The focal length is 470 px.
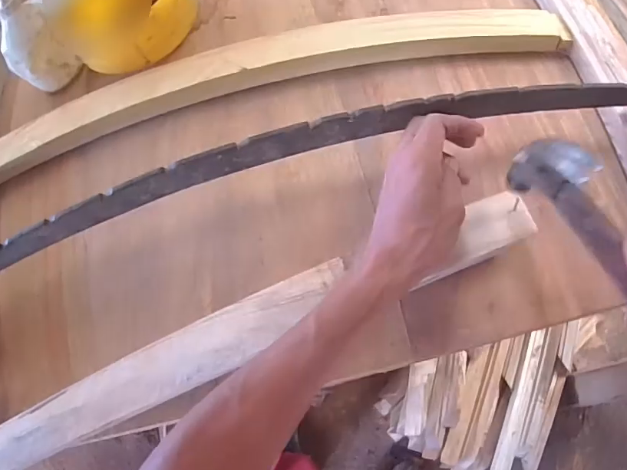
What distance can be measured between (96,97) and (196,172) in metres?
0.204

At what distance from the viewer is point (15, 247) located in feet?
1.259

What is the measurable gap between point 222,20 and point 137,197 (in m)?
0.286

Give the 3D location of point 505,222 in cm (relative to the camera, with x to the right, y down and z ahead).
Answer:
(16.3, -1.5, 38.3)

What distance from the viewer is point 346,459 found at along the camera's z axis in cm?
135.0

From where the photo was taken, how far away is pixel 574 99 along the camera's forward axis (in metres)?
0.387

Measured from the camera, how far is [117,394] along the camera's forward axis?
36.0cm

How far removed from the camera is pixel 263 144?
1.260 feet

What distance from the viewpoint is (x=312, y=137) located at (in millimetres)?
391

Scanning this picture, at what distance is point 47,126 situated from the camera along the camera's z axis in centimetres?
47.4

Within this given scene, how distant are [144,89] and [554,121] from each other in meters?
0.443

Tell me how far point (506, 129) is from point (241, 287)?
311mm

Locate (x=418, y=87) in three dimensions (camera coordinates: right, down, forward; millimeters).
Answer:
(108, -166, 494)

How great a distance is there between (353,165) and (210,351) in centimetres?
22.0

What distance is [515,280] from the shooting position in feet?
1.333

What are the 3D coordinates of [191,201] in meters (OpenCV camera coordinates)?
(-0.121, -0.037, 0.460)

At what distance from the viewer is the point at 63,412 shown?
1.177ft
